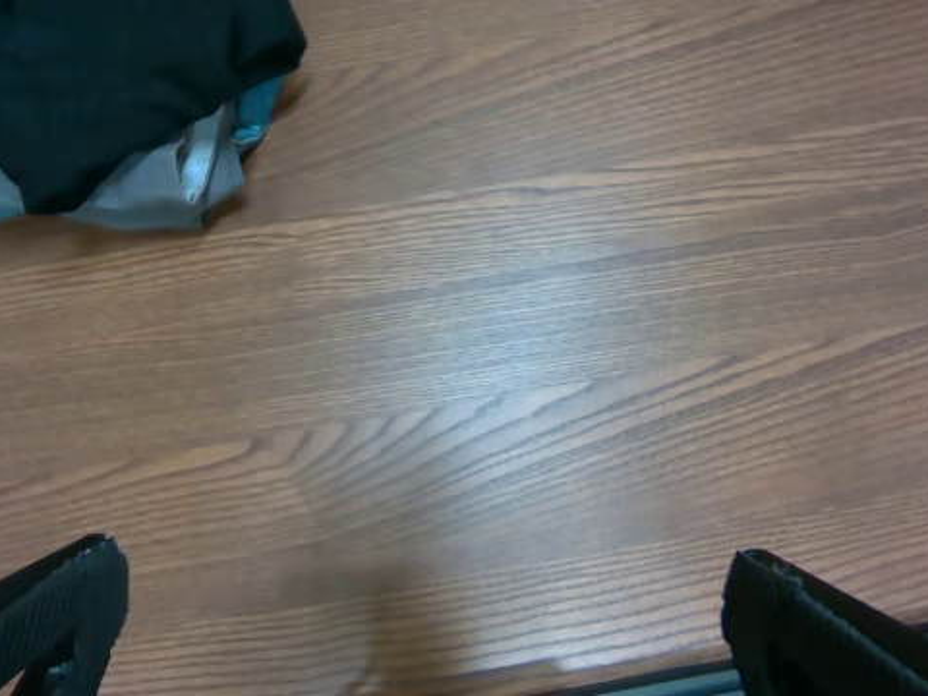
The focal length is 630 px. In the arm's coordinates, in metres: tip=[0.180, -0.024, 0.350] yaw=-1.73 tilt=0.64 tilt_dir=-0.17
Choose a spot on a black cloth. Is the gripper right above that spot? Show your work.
Black cloth: at (82, 78)
Spot straight below the gripper: (423, 488)
Gap right in the image ≈ -0.209 m
Gap up in the image ≈ 0.245 m
Image right, in the arm's axes = (cos(yaw), sin(yaw)) = (cos(-1.73), sin(-1.73)) = (-0.159, -0.987)
Image up, in the arm's axes = (-sin(yaw), cos(yaw)) = (0.987, -0.159)
Move = gap right × image right + gap up × image up = -0.209 × (-0.159, -0.987) + 0.245 × (0.987, -0.159) = (0.275, 0.167) m
Goal = tip + move = (0.180, -0.024) + (0.275, 0.167) = (0.455, 0.143) m
Length of the move = √(0.275² + 0.167²) = 0.322 m
Lined up (within 0.02 m)? 0.322 ≥ 0.02, so no
